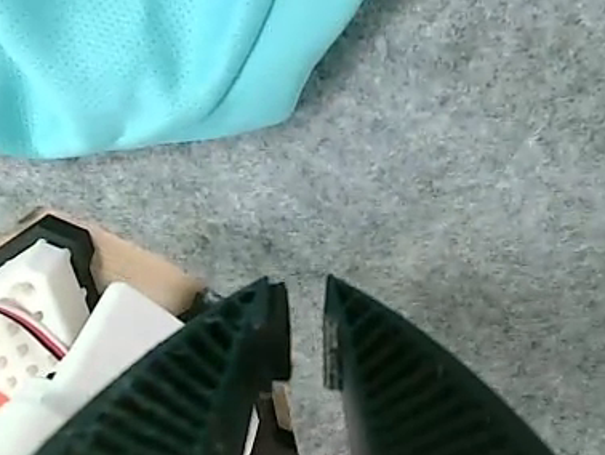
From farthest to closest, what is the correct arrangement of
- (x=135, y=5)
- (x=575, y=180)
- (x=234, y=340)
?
1. (x=575, y=180)
2. (x=135, y=5)
3. (x=234, y=340)

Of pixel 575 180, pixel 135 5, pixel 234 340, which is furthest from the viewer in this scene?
pixel 575 180

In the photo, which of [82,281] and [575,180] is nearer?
[575,180]

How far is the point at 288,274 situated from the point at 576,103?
0.091m

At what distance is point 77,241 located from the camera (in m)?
0.216

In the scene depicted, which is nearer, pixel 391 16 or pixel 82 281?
pixel 391 16

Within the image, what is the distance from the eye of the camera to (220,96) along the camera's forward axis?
161mm

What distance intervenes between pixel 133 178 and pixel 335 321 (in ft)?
0.322

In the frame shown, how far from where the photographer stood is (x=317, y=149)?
186 millimetres

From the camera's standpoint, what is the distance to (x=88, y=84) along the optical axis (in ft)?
0.536

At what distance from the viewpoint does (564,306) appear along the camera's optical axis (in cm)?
19.9

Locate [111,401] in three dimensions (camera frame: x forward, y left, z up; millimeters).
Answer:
(102, 26, -24)

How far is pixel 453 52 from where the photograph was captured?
0.546 feet

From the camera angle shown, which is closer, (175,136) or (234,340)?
(234,340)

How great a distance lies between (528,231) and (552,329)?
0.034 m

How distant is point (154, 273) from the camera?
0.223 m

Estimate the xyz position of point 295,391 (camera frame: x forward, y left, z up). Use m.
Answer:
(0.233, 0.002, -0.052)

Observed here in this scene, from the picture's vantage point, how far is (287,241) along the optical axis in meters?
0.204

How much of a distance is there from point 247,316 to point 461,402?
41 mm

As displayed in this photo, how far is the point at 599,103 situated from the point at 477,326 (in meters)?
0.073

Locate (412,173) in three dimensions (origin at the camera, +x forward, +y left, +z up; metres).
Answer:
(0.185, -0.028, 0.014)

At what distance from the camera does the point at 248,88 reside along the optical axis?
6.38 inches

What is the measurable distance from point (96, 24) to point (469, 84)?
3.35 inches
